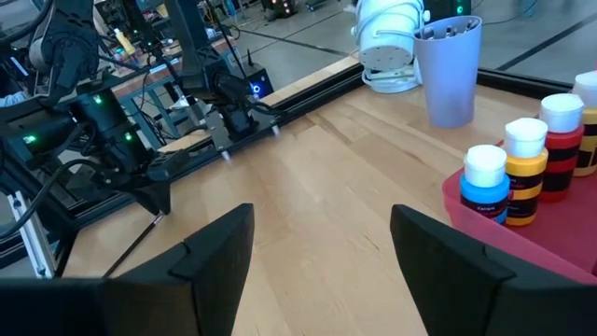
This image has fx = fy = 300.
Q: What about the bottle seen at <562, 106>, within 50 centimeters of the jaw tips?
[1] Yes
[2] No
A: [1] Yes
